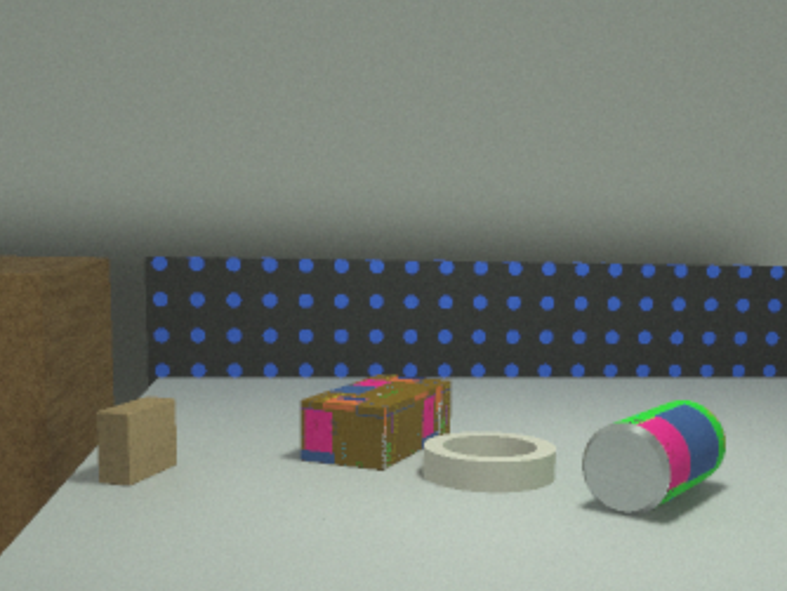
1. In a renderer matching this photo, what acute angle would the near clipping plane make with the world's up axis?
About 5 degrees.
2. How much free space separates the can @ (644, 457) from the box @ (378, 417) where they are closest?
About 17.2 cm.
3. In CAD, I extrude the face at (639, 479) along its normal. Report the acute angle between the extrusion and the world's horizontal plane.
About 0 degrees.
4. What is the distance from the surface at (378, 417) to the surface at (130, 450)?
About 19.1 cm.
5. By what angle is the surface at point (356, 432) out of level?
About 90 degrees.
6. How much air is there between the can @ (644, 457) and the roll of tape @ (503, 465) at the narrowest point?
About 4.7 cm.
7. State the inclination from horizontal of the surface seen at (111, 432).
About 90 degrees.
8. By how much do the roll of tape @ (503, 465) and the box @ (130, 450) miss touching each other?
About 20.0 cm.
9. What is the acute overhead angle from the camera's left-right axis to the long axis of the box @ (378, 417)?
About 66 degrees.
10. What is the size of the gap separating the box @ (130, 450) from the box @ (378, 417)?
About 10.0 cm.
